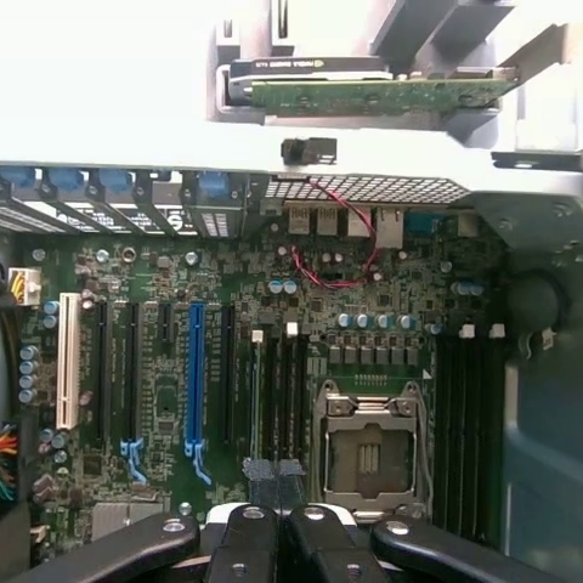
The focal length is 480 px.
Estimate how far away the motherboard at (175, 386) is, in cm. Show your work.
Actual size ≈ 27.6 cm
Endpoints: (19, 399), (435, 366)
Size in the image = √((435 - 19)² + (399 - 366)²) = 417 px
Depth = focal length × actual size / size in the image = 480 × 27.6 / 417 = 31.8 cm
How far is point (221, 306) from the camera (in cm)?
31.7
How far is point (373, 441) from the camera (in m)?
0.32
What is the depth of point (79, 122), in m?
0.17
